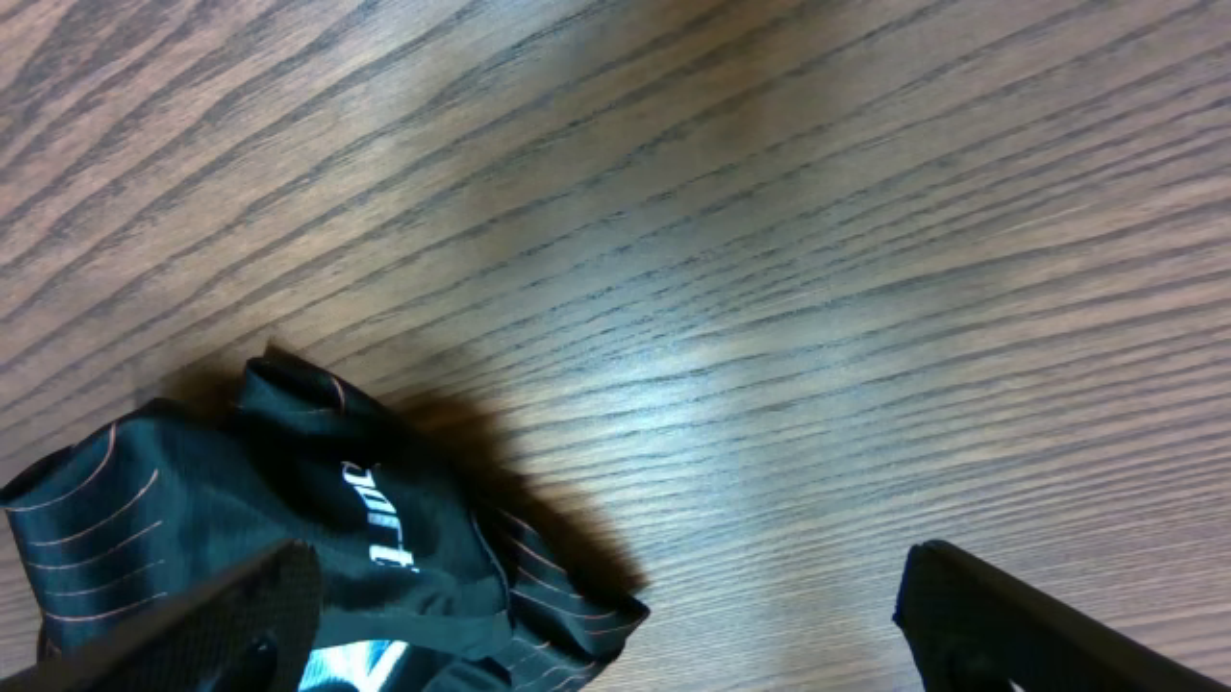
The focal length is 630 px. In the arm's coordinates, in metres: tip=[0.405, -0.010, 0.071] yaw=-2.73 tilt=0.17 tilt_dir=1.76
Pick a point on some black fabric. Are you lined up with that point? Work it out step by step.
Black fabric: pixel (174, 493)
Going straight down, the gripper lands at: (622, 311)
Error right in the picture ≈ -0.114 m
Error up in the picture ≈ -0.039 m
Picture right, in the arm's axes = (cos(yaw), sin(yaw)) = (cos(-2.73), sin(-2.73)) = (-0.916, -0.400)
Picture up, in the arm's axes = (-sin(yaw), cos(yaw)) = (0.400, -0.916)
Move = error right · picture right + error up · picture up = -0.114 · (-0.916, -0.400) + (-0.039) · (0.400, -0.916) = (0.089, 0.081) m
Target = tip + move = (0.405, -0.010) + (0.089, 0.081) = (0.494, 0.071) m
Length of the move = √(0.089² + 0.081²) = 0.120 m
Lined up (within 0.02 m)? 0.120 ≥ 0.02, so no
